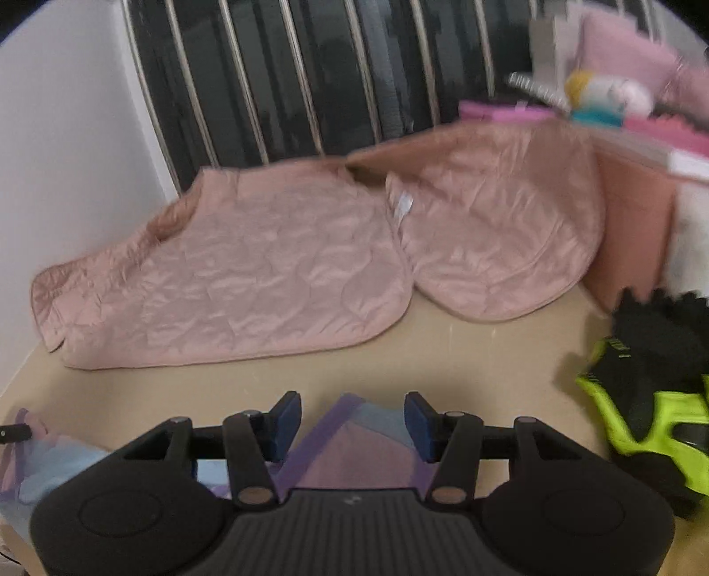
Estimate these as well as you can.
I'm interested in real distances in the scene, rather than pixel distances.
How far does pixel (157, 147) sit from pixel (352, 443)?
around 99.6 centimetres
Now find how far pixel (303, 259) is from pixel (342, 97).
around 47.4 centimetres
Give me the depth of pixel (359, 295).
around 29.7 centimetres
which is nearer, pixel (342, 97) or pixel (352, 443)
pixel (352, 443)
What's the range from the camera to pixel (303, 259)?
around 37.9 centimetres
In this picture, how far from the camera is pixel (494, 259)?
around 30.3 centimetres
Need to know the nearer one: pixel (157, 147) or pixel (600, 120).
pixel (600, 120)
